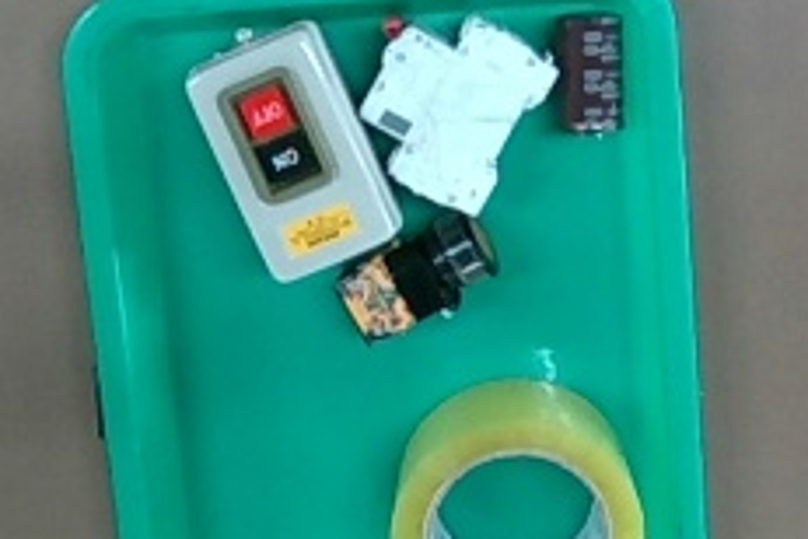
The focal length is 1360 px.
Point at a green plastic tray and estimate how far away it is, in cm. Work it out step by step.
Location: (253, 425)
Endpoints: (101, 353), (693, 304)
Apparent size = √((693 - 101)² + (353 - 304)²) = 594 px
Physical size ≈ 26.5 cm
Distance = focal length × physical size / apparent size = 1360 × 26.5 / 594 = 60.7 cm
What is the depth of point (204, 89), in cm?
56.2
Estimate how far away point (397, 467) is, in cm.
63.7
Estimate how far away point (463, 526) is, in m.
0.642
